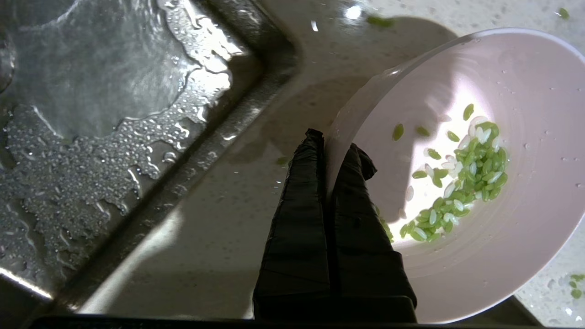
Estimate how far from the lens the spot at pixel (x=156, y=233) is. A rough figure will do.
It's roughly 197 millimetres from the lens.
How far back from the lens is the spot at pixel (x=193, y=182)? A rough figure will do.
Somewhere near 190 millimetres.
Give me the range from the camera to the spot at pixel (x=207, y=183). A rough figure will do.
It's about 190 millimetres away.
